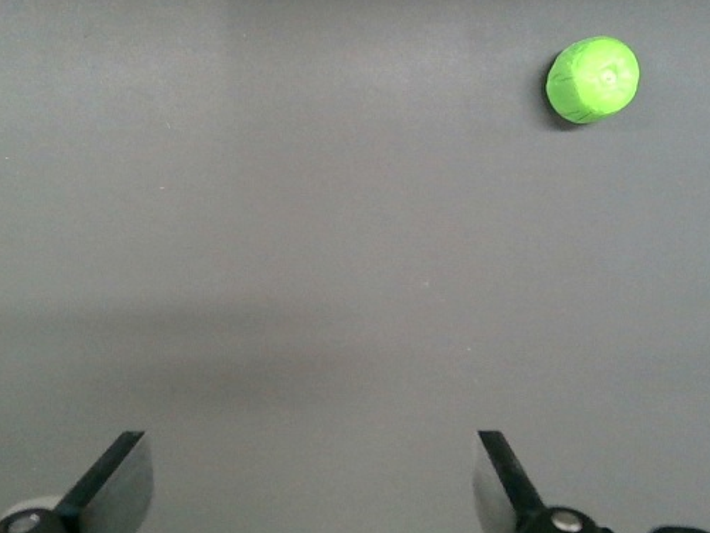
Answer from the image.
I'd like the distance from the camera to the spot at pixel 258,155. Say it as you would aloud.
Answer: fifty-five centimetres
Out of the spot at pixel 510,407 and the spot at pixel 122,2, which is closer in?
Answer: the spot at pixel 122,2
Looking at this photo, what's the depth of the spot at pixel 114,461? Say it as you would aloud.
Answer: thirteen centimetres
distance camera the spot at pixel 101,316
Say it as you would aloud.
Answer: fifty-eight centimetres
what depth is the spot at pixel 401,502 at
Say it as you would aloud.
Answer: sixty-four centimetres
